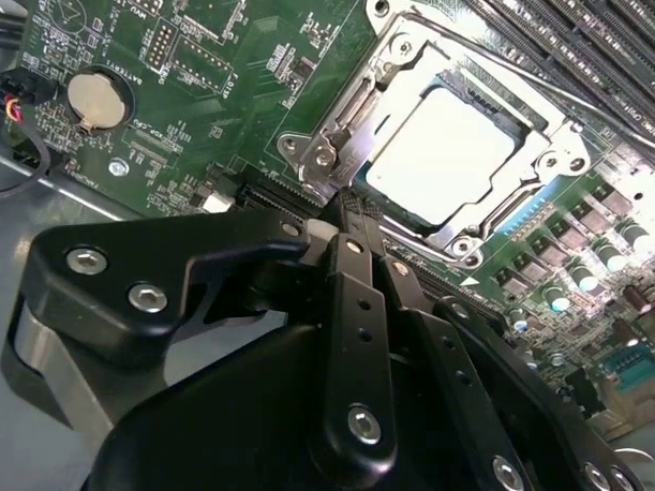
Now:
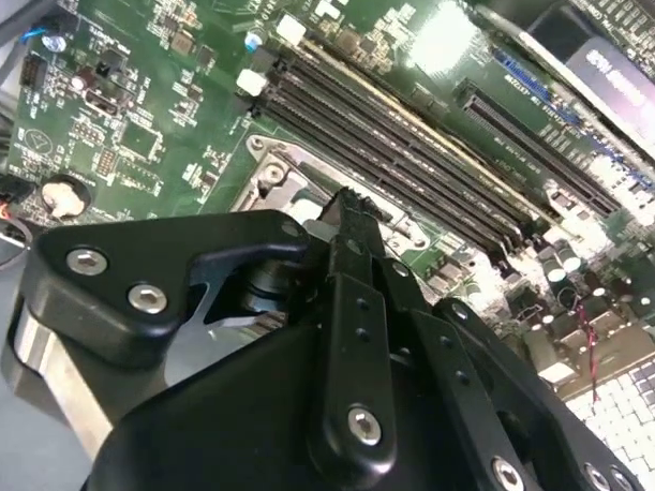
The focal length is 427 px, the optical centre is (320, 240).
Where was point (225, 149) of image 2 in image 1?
[333, 18]
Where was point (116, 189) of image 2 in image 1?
[170, 88]
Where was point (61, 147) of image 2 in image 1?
[99, 21]
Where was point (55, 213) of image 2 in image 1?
[84, 123]
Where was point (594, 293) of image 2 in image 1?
out of view
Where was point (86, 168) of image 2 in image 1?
[131, 56]
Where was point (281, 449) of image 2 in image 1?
on the gripper
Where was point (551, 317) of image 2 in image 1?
out of view
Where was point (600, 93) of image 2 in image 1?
out of view
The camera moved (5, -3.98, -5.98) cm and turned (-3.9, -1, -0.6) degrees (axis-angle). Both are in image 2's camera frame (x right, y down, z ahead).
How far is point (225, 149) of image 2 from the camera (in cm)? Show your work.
In image 1: (333, 18)
Lens distortion: small
With the camera's turn undone = (333, 18) rotated by (3.9, 1, 0.6) degrees = (344, -20)
Parallax in y = -20 - 149 = -169 px
Pixels from centre = -20 - 240 = -260 px
Depth = (focal length · move down - pixels from centre · move ahead) / parallax = (427 · (-3.98) - (-260) · (-5.98)) / (-169) = (-1699.46 - 1554.8) / (-169) = -3254.26 / (-169) = 19.3 cm
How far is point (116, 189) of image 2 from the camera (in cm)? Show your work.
In image 1: (170, 88)
Lens distortion: small
With the camera's turn undone = (170, 88) rotated by (3.9, 1, 0.6) degrees = (176, 54)
Parallax in y = 54 - 189 = -135 px
Pixels from centre = 54 - 240 = -186 px
Depth = (focal length · move down - pixels from centre · move ahead) / parallax = (427 · (-3.98) - (-186) · (-5.98)) / (-135) = (-1699.46 - 1112.28) / (-135) = -2811.74 / (-135) = 20.8 cm
